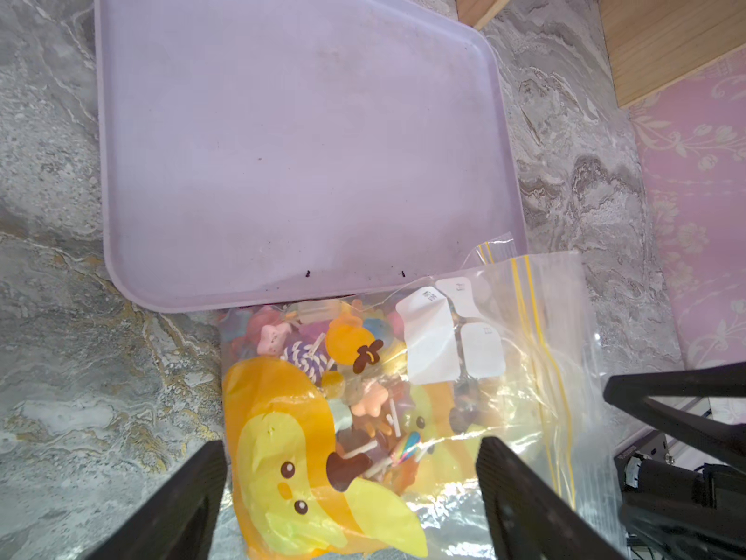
Looking at the image, is the lilac tray at [298, 145] situated on the gripper's left or right?
A. right
B. left
B. left
In the wrist cam view, is the lilac tray at [298, 145] up or down from where the gripper points, and by how much?
A. down: 62 mm
B. up: 62 mm
B. up: 62 mm
Measured only along the gripper's pointing direction, how far away from the fingertips is the lilac tray at [298, 145]?
A. 357 mm
B. 1130 mm
C. 200 mm
D. 635 mm
C. 200 mm
